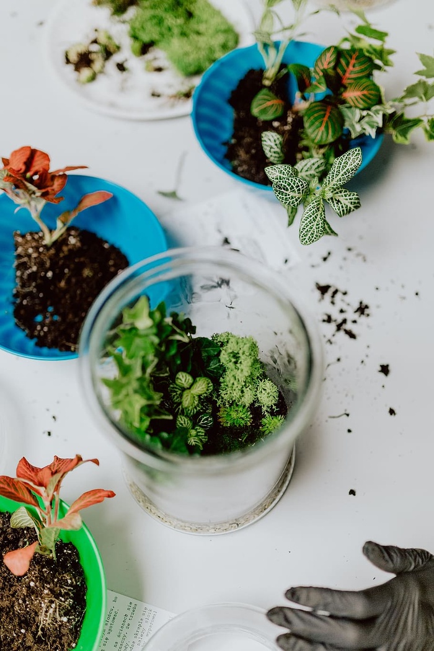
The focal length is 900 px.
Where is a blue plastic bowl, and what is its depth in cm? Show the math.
Position in the image: (222, 113)
Edges: (193, 103), (381, 134)
Size in the image = sqrt((381 - 193)^2 + (134 - 103)^2) = 191 px
Actual size ≈ 16.1 cm
Depth = focal length * actual size / size in the image = 900 * 16.1 / 191 = 75.9 cm
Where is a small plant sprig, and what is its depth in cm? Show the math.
Position in the image: (315, 193)
Edges: (287, 211), (361, 161)
Size in the image = sqrt((361 - 287)^2 + (211 - 161)^2) = 89 px
Actual size ≈ 6.6 cm
Depth = focal length * actual size / size in the image = 900 * 6.6 / 89 = 66.7 cm
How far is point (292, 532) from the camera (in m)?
0.66
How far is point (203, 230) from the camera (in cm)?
74.1
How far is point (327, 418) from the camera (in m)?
0.69
